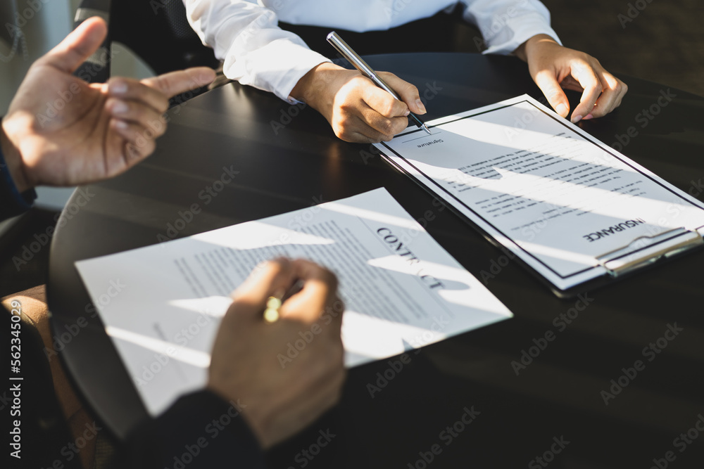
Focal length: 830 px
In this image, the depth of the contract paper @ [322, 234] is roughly 68.7 cm.
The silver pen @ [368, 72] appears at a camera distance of 80.4 cm.
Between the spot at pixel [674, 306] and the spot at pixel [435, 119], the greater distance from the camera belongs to the spot at pixel [435, 119].
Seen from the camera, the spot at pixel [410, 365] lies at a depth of 60.8 cm.
